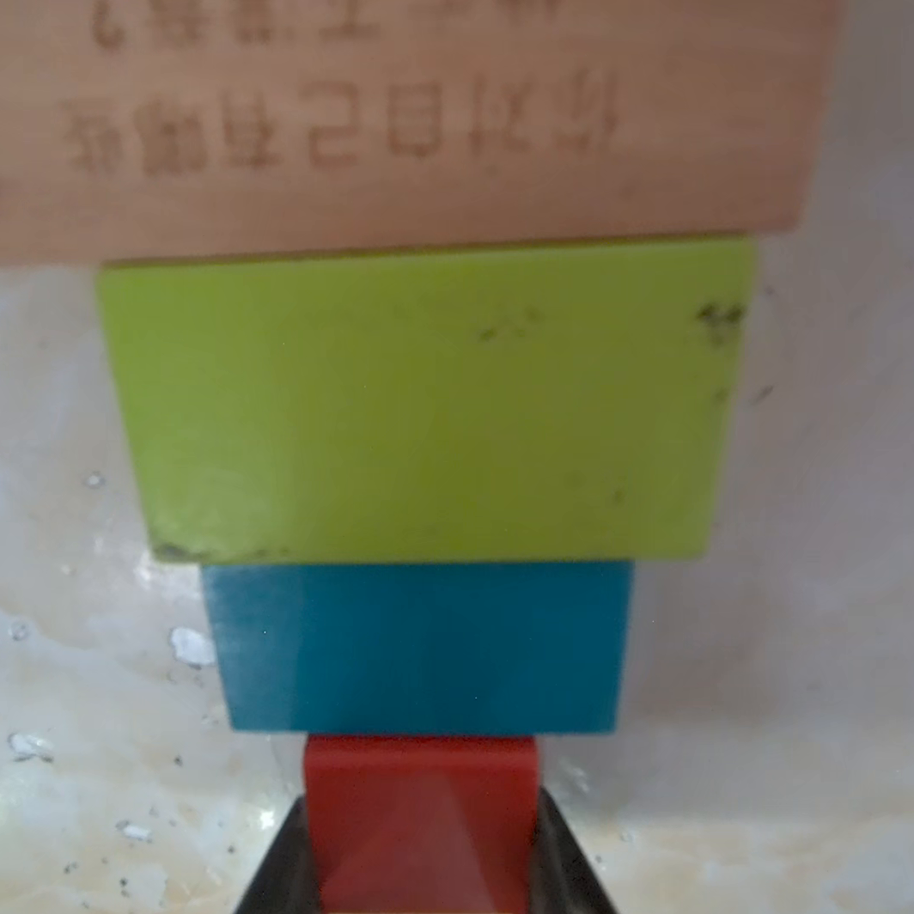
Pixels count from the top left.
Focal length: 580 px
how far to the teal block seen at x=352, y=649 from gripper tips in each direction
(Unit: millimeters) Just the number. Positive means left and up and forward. (8, 43, -9)
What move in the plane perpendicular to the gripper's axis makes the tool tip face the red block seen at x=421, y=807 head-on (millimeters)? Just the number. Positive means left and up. (0, 21)
